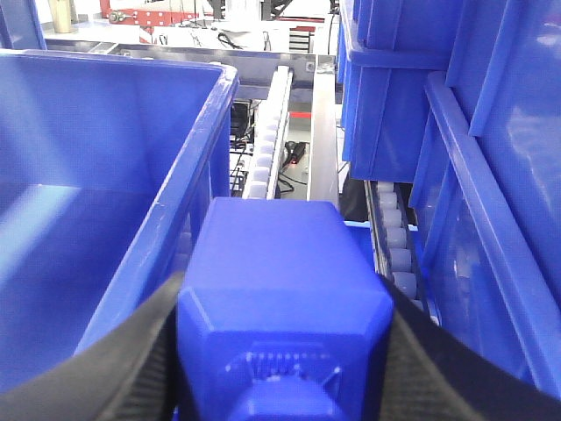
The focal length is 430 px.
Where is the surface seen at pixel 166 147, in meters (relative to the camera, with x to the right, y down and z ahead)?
(-0.133, -0.059, 0.508)

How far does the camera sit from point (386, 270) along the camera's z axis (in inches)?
19.27

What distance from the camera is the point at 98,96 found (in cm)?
47.6

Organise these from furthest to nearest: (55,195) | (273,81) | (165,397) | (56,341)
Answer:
(273,81), (55,195), (56,341), (165,397)

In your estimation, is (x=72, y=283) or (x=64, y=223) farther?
(x=64, y=223)

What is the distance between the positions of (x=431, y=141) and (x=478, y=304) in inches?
8.12

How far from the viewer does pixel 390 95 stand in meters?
0.51

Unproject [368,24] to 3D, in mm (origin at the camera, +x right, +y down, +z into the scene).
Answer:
(102, -201, 504)

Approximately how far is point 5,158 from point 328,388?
575 mm

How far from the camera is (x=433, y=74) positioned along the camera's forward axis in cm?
47.1

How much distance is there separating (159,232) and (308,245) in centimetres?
15.0

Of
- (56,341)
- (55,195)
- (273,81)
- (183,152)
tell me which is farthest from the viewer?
(273,81)

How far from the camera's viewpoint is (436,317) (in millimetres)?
416

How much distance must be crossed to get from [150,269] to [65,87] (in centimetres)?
33.8

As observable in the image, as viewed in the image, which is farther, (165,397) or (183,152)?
(183,152)

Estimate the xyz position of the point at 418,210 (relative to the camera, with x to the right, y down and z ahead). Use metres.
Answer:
(0.165, 0.016, 0.519)

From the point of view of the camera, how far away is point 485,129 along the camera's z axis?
1.142 feet

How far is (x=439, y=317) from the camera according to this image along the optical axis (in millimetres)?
411

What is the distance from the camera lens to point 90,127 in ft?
1.64

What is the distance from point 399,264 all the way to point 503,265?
0.24 m

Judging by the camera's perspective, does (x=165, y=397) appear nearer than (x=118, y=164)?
Yes

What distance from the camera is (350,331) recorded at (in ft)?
0.28
